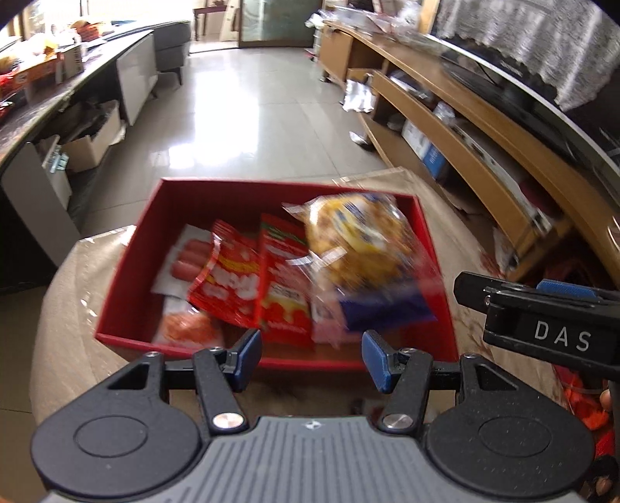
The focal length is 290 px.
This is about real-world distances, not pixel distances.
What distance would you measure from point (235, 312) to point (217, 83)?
58.38 inches

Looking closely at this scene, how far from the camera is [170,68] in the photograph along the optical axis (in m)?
1.084

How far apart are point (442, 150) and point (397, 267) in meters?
0.462

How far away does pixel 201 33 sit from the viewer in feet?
6.912

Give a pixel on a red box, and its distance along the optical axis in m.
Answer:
(186, 194), 0.273 m

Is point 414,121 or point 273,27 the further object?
point 273,27

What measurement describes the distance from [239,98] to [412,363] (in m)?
1.363

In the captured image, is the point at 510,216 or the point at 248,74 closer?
the point at 510,216

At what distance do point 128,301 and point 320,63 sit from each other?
154.6 centimetres

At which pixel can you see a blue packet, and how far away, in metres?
(384, 306), 0.209 metres

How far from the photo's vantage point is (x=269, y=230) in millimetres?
276

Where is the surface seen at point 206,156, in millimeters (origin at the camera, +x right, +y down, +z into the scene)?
(-337, -356, 825)

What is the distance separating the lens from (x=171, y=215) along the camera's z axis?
0.918 feet

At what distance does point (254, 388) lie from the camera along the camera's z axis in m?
0.225

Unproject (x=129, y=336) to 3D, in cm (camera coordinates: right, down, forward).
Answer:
(-15.5, 5.8, 20.4)

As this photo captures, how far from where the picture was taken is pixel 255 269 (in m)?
0.259

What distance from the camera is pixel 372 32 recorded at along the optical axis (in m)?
0.817

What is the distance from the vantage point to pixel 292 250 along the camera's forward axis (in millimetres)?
281

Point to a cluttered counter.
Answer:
(48, 92)

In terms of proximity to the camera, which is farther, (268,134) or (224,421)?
(268,134)
